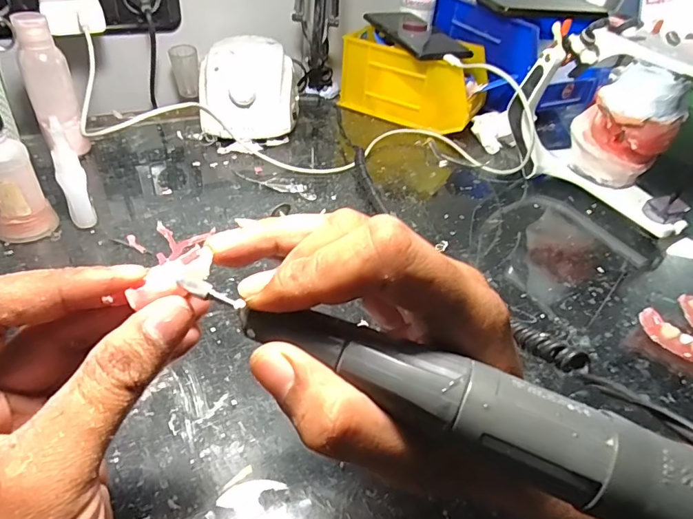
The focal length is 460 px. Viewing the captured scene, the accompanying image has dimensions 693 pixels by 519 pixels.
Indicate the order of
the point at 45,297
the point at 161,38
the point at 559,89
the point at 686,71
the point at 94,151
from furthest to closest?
1. the point at 559,89
2. the point at 161,38
3. the point at 94,151
4. the point at 686,71
5. the point at 45,297

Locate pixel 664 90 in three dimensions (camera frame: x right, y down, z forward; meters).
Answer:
(0.271, -0.144, 0.395)

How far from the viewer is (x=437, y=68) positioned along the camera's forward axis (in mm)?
523

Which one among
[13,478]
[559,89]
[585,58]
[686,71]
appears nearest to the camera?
[13,478]

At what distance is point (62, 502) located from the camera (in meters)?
0.124

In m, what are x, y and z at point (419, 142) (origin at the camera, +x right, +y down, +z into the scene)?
(0.086, -0.138, 0.547)

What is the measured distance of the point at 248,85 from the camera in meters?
0.491

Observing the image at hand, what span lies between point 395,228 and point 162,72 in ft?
1.788

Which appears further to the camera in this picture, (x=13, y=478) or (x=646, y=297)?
(x=646, y=297)

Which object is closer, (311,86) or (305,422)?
(305,422)

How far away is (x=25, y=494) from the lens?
120 millimetres

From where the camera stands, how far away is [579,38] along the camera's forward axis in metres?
0.415

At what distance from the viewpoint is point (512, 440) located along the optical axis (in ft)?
0.410

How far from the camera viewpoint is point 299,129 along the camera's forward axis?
1.773ft

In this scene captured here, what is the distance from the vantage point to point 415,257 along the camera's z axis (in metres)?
0.129

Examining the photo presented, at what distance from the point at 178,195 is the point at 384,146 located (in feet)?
0.781

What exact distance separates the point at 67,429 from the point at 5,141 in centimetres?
28.5

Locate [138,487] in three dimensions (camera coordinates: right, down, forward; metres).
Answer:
(-0.104, 0.114, 0.232)

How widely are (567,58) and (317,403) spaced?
0.429 meters

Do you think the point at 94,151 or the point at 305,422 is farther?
the point at 94,151

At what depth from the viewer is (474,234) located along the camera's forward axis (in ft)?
1.397

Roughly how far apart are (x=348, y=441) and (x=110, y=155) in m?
0.440
